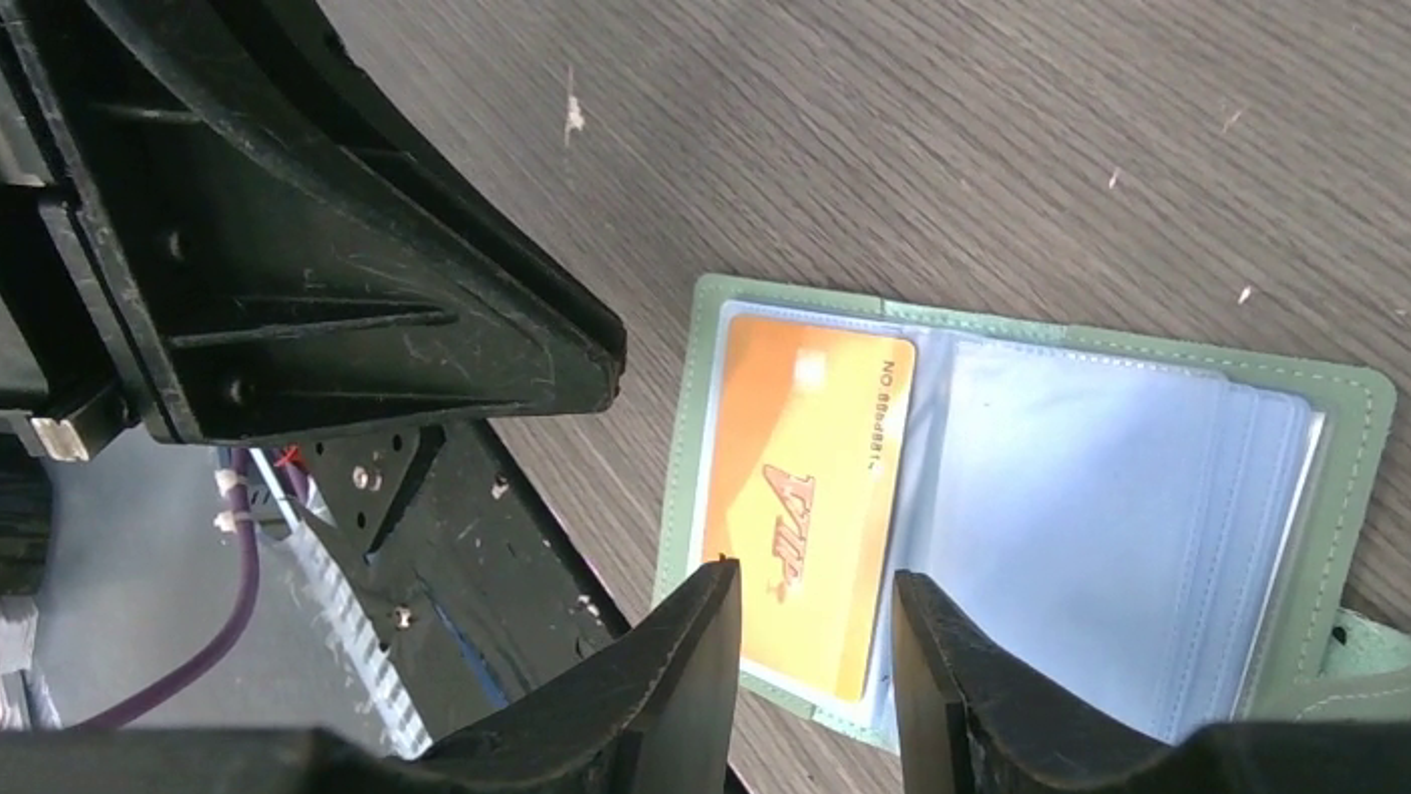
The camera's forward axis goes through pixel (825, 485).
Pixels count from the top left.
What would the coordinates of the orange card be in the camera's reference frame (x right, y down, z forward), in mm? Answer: (-2, -25, 205)
